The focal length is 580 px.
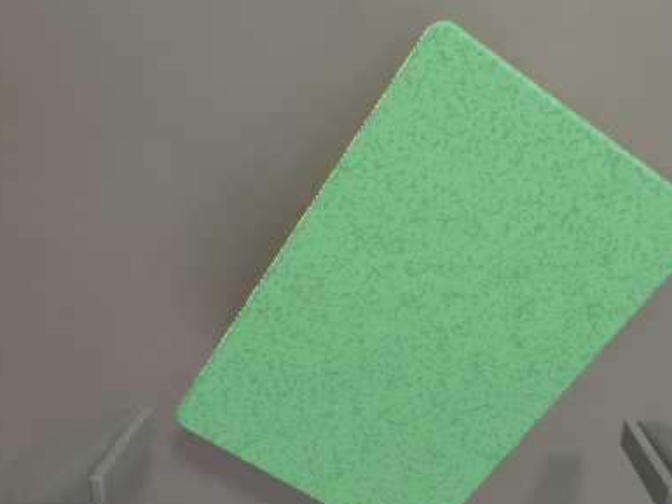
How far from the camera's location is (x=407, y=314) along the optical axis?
0.118m

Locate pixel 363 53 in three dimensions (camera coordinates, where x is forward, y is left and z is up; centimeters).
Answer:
(12.5, -0.6, 4.3)

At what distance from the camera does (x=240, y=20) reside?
126mm

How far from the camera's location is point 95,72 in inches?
5.29

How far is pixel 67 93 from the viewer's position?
0.137 meters

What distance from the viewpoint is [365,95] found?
0.419 feet

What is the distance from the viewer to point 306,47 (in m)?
0.126

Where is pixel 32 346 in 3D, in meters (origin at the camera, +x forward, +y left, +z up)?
(0.162, 0.077, -0.024)

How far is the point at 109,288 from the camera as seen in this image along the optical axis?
6.02 inches

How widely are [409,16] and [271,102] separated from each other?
0.035 m

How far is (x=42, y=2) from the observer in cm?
13.1
